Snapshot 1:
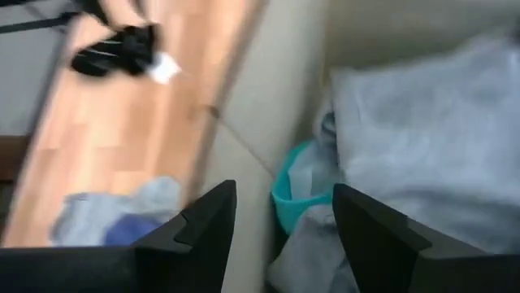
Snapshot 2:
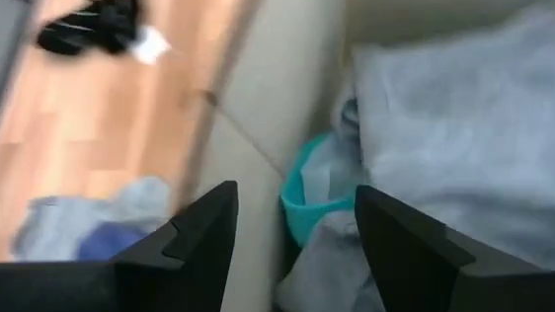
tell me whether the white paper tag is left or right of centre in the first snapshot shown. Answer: Left
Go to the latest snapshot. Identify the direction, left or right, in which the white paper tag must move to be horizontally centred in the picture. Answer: Right
